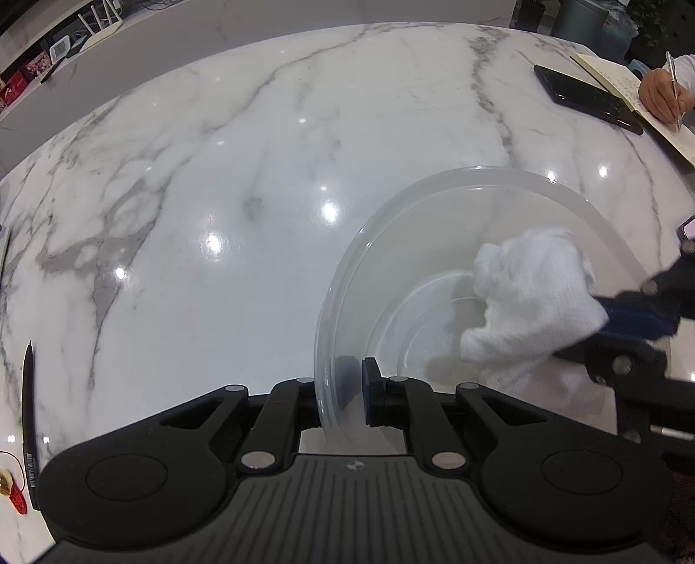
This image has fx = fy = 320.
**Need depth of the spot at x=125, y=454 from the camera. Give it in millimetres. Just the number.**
51

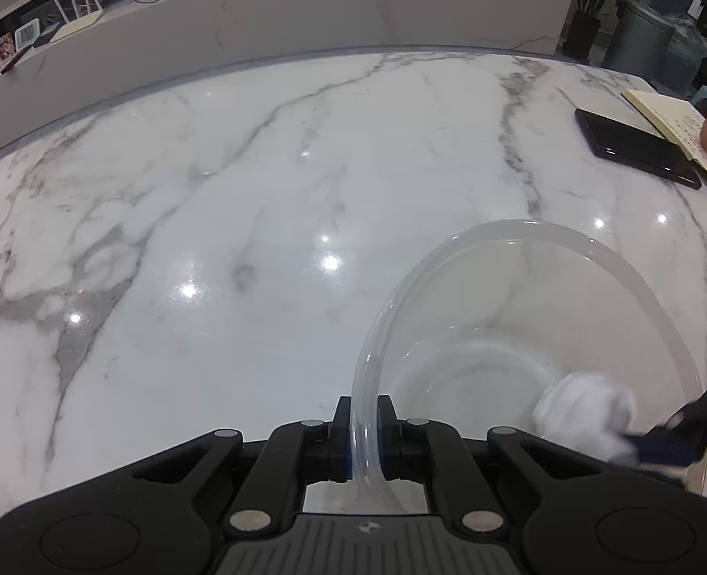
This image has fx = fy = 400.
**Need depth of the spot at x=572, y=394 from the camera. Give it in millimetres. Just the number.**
147

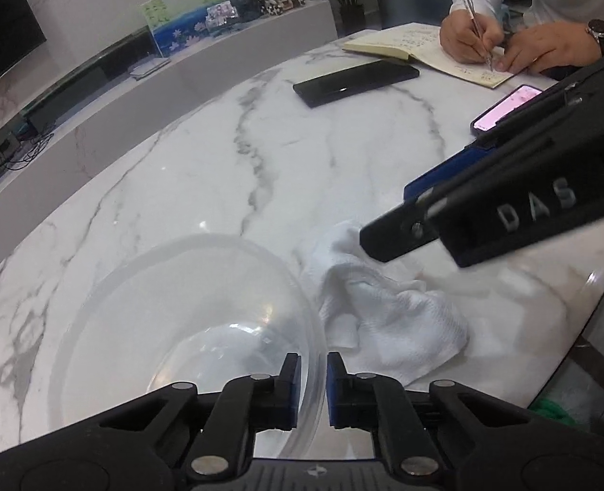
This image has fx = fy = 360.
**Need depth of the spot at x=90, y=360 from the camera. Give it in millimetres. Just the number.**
180

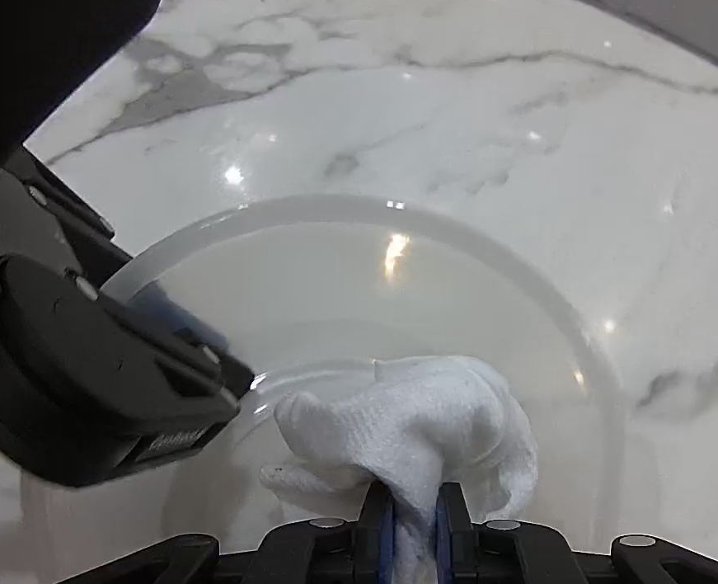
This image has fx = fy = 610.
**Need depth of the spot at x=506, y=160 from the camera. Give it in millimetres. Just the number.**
319

